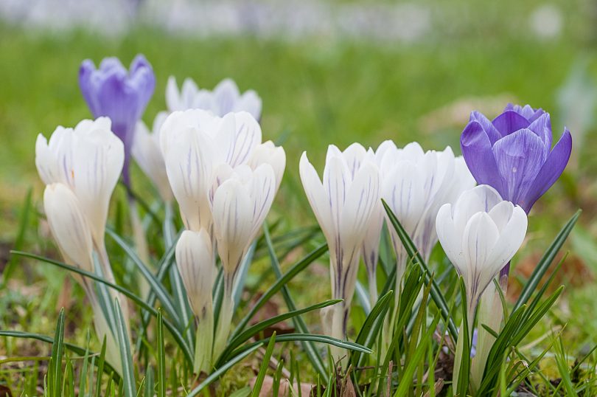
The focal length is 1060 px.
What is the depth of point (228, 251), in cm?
42.0
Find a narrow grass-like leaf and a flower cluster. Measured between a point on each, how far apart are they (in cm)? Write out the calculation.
Narrow grass-like leaf: at (124, 292), depth ~ 43.2 cm
Flower cluster: at (249, 185), depth ~ 40.8 cm
Offset in the image plane ~ 6.8 cm
Depth offset = 43.2 - 40.8 = 2.4 cm
Distance = sqrt(offset in the image plane**2 + depth offset**2) = sqrt(6.8**2 + 2.4**2) = 7.2 cm
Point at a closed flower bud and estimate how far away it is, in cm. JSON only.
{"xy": [68, 226], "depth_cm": 43.0}
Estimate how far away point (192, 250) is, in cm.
41.6
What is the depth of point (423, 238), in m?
0.435
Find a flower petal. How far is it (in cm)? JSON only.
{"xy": [359, 207], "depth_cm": 40.8}
